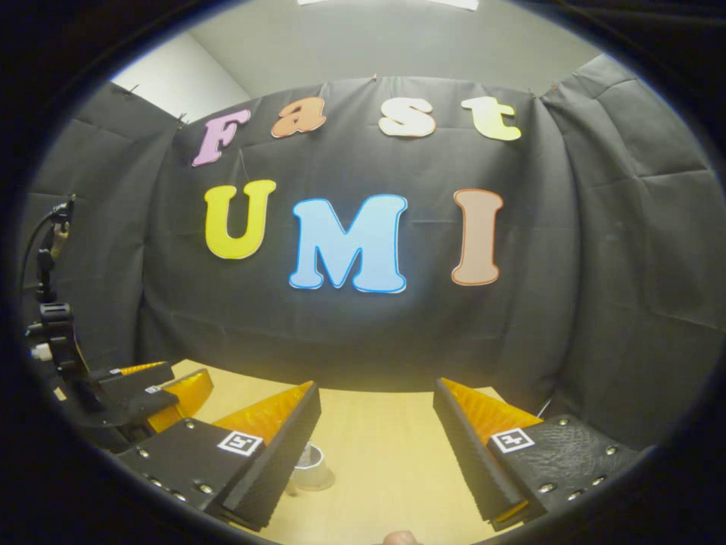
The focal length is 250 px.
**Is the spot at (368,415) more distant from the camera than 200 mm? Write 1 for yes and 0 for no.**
1

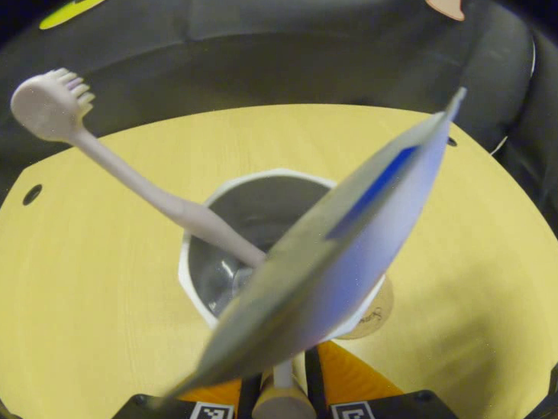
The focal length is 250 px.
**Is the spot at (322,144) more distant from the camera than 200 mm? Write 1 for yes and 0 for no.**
1

